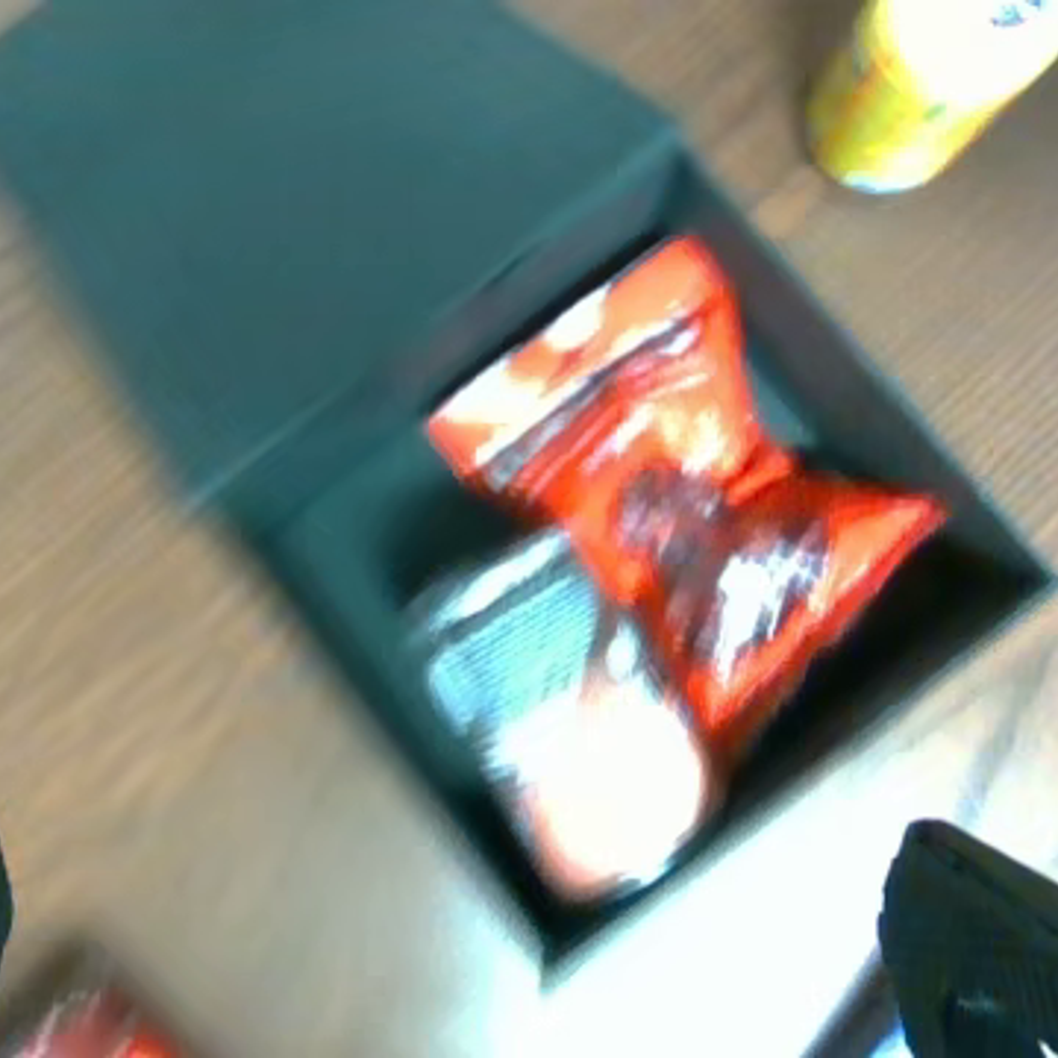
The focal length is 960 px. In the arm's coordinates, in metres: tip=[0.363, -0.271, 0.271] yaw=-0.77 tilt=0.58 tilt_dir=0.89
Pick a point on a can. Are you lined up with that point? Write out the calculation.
Can: at (936, 63)
Going straight down, the gripper lands at: (467, 711)
Offset right in the picture ~ 0.142 m
Offset up in the picture ~ 0.199 m
Picture right, in the arm's axes = (cos(yaw), sin(yaw)) = (cos(-0.77), sin(-0.77)) = (0.718, -0.696)
Picture up, in the arm's axes = (-sin(yaw), cos(yaw)) = (0.696, 0.718)
Move = offset right * picture right + offset up * picture up = 0.142 * (0.718, -0.696) + 0.199 * (0.696, 0.718) = (0.240, 0.044) m
New position = tip + move = (0.363, -0.271) + (0.240, 0.044) = (0.603, -0.227) m
Length of the move = sqrt(0.240**2 + 0.044**2) = 0.244 m
Lined up (within 0.02 m)? 0.244 >= 0.02, so no
